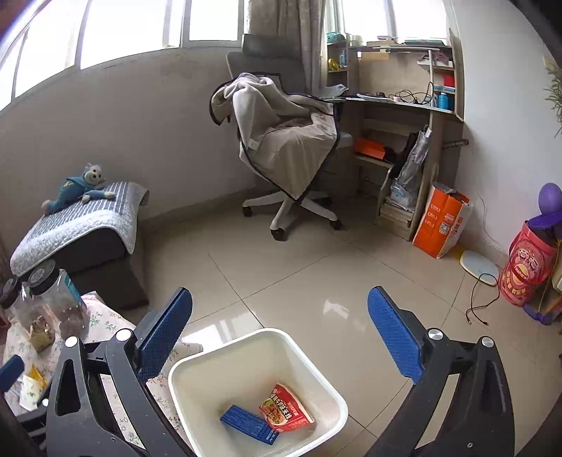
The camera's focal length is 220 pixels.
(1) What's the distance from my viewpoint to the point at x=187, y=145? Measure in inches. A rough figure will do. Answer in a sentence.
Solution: Along the camera's viewing axis, the point at x=187, y=145 is 43 inches out.
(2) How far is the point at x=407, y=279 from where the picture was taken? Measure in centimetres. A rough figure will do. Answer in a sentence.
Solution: The point at x=407, y=279 appears at a camera distance of 80 centimetres.
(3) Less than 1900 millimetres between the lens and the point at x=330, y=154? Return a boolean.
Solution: True
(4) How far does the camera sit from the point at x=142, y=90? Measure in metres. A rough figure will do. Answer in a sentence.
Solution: Seen from the camera, the point at x=142, y=90 lies at a depth of 0.79 metres.
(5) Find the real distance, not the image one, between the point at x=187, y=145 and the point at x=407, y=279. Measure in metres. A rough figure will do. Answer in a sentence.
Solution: Measured in 3D, the distance from the point at x=187, y=145 to the point at x=407, y=279 is 1.31 metres.
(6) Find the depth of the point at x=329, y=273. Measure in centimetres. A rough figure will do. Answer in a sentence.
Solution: From the viewpoint of this photo, the point at x=329, y=273 is 86 centimetres away.
